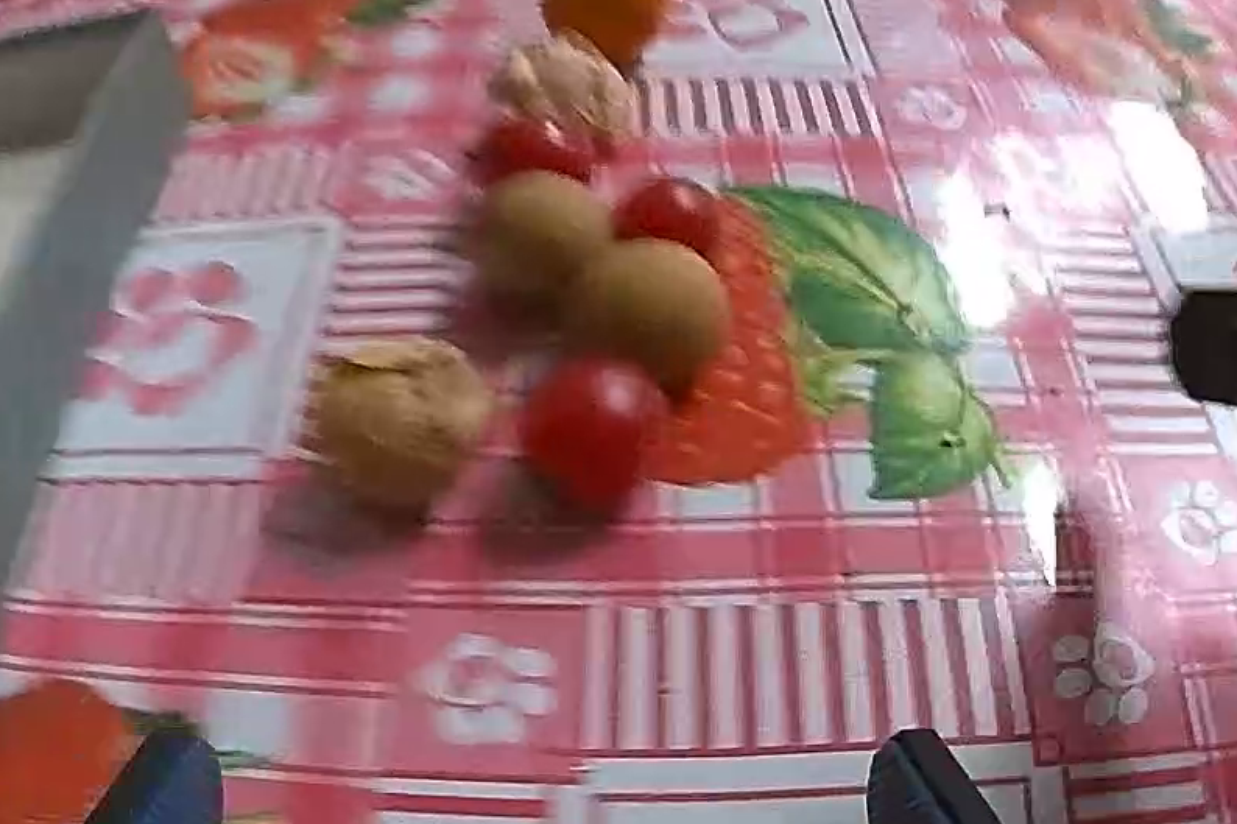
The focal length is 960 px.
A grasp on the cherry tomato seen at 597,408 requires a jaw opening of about 2.0 centimeters.
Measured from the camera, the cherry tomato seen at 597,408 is 14.8 centimeters away.
